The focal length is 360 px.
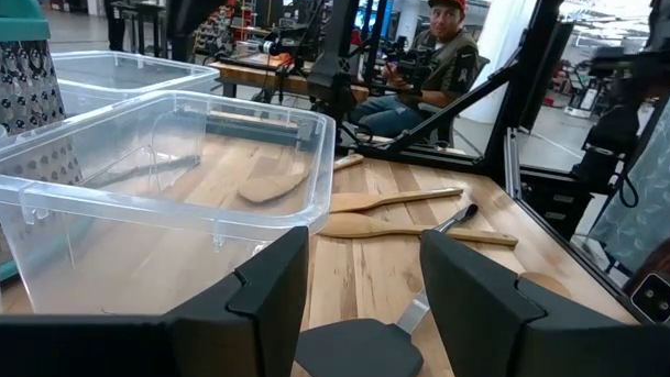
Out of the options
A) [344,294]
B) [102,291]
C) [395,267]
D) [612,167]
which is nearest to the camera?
[102,291]

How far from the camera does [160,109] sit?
1.308ft

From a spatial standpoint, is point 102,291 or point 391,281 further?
point 391,281

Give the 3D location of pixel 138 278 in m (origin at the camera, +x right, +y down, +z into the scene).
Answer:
(-0.118, 0.054, 0.213)

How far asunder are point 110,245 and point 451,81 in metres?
2.237

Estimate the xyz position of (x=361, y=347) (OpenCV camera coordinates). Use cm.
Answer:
(2.1, 13.0, 28.8)

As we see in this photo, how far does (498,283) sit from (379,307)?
1.035 ft

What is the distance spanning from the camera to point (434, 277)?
3.75 inches

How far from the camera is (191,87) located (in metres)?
0.523

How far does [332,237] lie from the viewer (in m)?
0.482

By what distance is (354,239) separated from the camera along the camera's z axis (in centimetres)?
48.8

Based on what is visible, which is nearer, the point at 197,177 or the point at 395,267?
the point at 395,267

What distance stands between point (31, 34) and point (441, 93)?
2151 mm

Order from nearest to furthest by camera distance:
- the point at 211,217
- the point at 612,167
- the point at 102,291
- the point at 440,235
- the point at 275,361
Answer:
1. the point at 275,361
2. the point at 440,235
3. the point at 211,217
4. the point at 102,291
5. the point at 612,167

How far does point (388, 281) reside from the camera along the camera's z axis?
412 millimetres

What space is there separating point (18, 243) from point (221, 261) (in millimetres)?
113

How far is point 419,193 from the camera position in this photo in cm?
65.8

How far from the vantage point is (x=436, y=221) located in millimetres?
589

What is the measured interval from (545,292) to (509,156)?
2.826ft

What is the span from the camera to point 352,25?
2.219ft

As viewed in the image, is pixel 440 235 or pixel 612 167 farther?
pixel 612 167

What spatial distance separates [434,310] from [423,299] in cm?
27.6

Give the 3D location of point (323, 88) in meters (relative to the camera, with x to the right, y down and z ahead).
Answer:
(-0.021, -0.196, 0.697)
